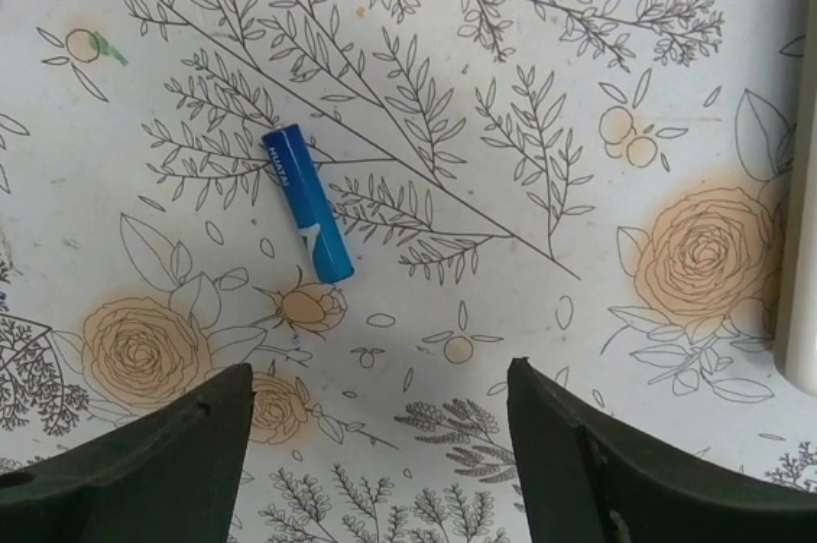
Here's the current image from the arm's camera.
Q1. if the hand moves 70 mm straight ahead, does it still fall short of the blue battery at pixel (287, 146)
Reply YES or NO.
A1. NO

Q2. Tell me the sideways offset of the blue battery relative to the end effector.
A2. The left/right displacement of the blue battery relative to the tool tip is 24 mm to the left.

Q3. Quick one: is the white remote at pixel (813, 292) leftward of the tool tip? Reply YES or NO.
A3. NO

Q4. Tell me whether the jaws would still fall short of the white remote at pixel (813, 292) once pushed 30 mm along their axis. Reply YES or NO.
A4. NO

